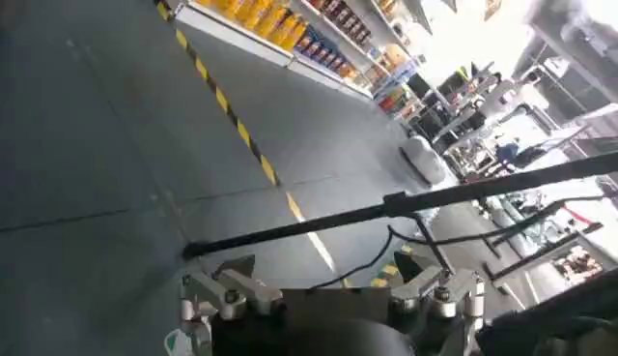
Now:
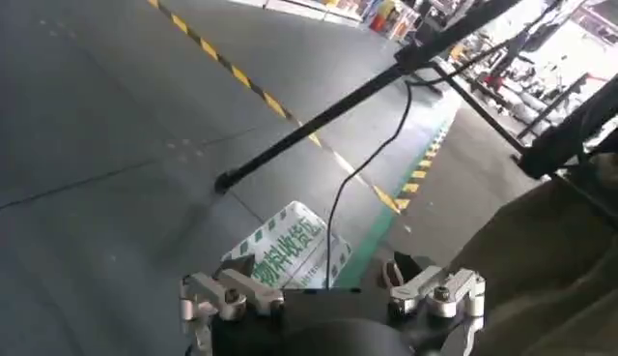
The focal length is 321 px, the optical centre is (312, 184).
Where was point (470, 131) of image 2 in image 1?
[449, 228]
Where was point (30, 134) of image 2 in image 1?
[13, 161]
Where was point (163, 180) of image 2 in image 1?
[133, 235]
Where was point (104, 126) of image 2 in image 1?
[93, 164]
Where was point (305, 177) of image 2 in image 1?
[277, 254]
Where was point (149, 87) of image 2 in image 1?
[151, 130]
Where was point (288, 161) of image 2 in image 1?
hidden
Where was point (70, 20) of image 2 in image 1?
[98, 48]
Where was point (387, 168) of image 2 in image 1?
[361, 257]
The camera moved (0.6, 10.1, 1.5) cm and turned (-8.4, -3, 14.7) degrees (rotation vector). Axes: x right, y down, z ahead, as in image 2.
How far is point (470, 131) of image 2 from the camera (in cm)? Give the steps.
Same point in image 1: (449, 228)
Lens distortion: small
Corrected for the turn = (449, 228) rotated by (8.4, 3, -14.7) degrees = (470, 143)
Disparity in y = 143 - 131 = 12 px
Pixels from centre = 143 - 184 = -41 px
Depth = (focal length * move down - pixels from centre * move ahead) / disparity = (321 * 10.1 - (-41) * 1.5) / 12 = (3242.1 - (-61.5)) / 12 = 3303.6 / 12 = 275.3 cm
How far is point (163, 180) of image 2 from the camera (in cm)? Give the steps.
Same point in image 1: (133, 235)
Lens distortion: small
Corrected for the turn = (133, 235) rotated by (8.4, 3, -14.7) degrees = (170, 227)
Disparity in y = 227 - 180 = 47 px
Pixels from centre = 227 - 184 = 43 px
Depth = (focal length * move down - pixels from centre * move ahead) / disparity = (321 * 10.1 - 43 * 1.5) / 47 = (3242.1 - 64.5) / 47 = 3177.6 / 47 = 67.6 cm
